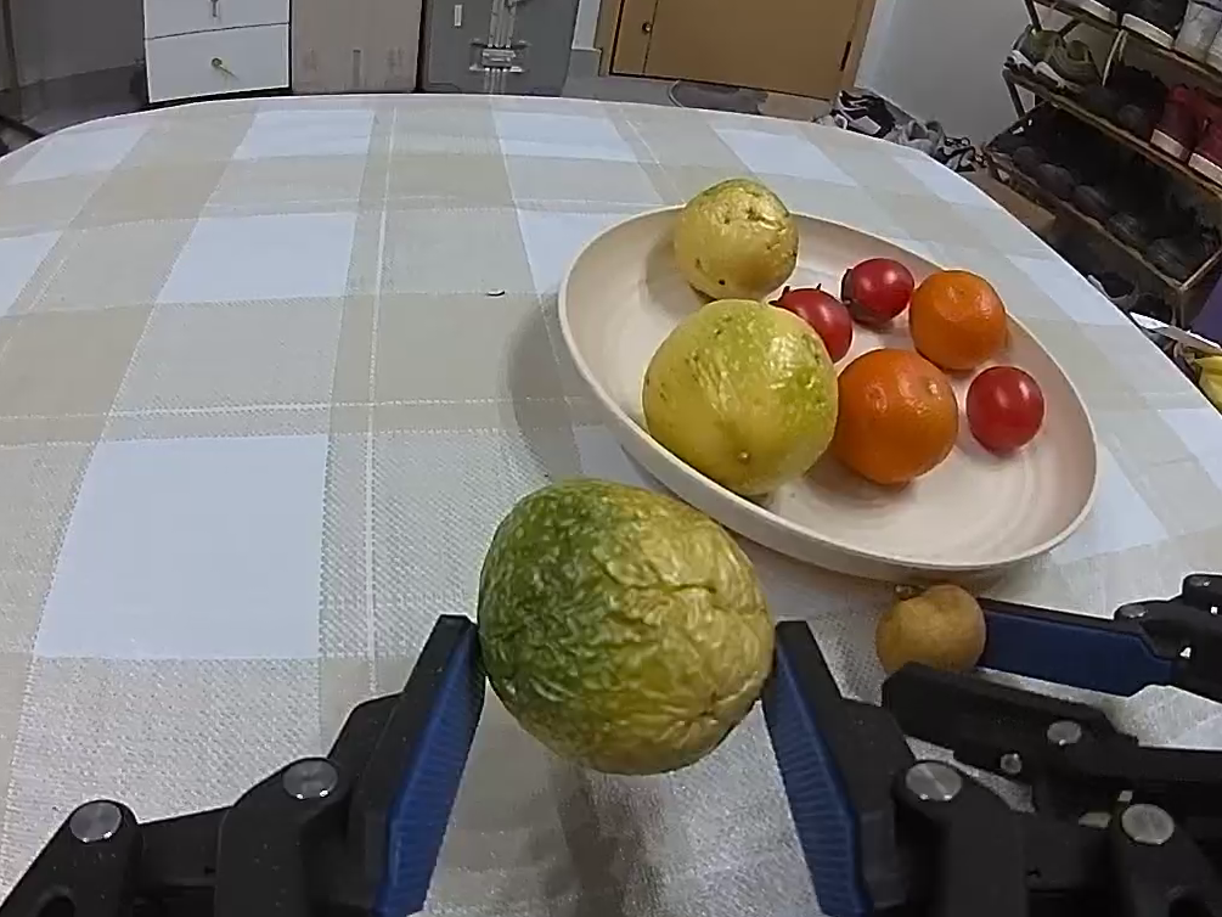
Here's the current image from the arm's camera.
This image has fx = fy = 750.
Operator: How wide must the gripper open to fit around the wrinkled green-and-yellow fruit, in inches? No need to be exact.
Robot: 2 inches
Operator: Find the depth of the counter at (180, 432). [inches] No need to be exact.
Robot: 8 inches
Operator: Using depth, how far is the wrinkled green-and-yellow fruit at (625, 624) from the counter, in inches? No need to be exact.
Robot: 7 inches
